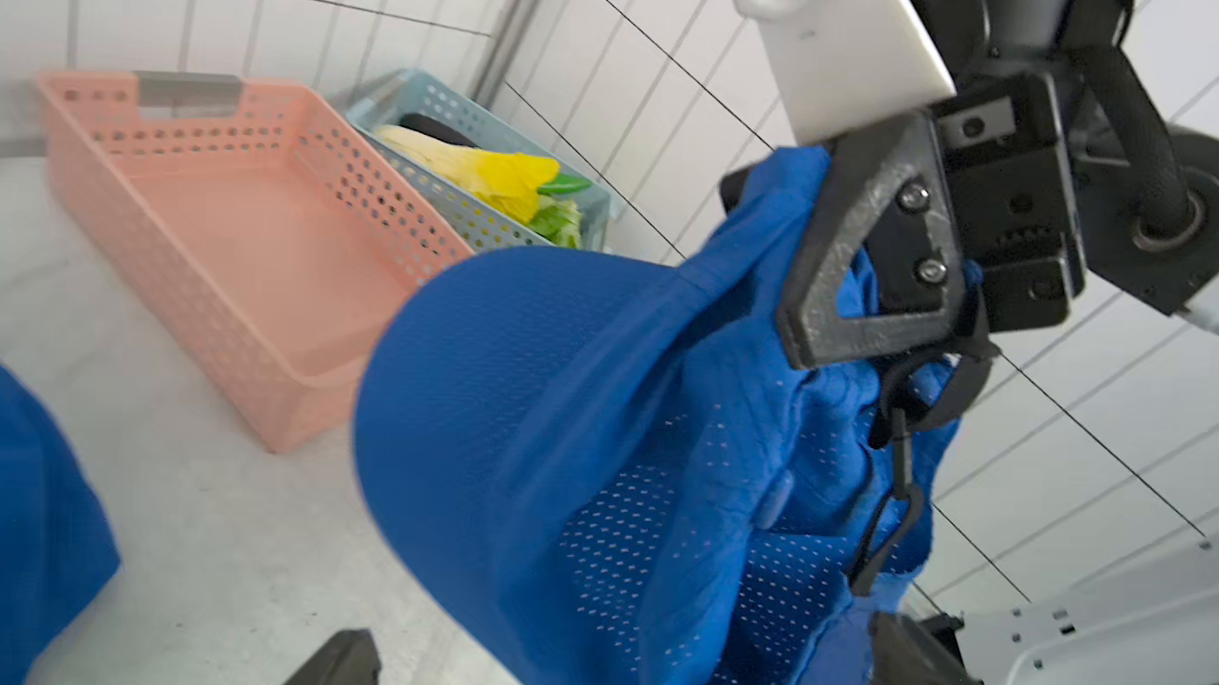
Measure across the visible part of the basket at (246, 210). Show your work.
True span ≈ 22.2 cm
Edge pixels: (139, 294), (342, 121)
Apparent span = √((342 − 139)² + (294 − 121)²) = 267 px
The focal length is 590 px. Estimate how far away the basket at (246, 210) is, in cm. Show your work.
Distance = focal length × true span / apparent span = 590 × 22.2 / 267 = 49.1 cm
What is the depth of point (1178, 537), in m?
0.558
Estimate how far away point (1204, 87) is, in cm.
47.4
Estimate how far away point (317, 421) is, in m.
0.393
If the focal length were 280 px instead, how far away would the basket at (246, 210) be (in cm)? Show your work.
Distance = focal length × true span / apparent span = 280 × 22.2 / 267 = 23.3 cm
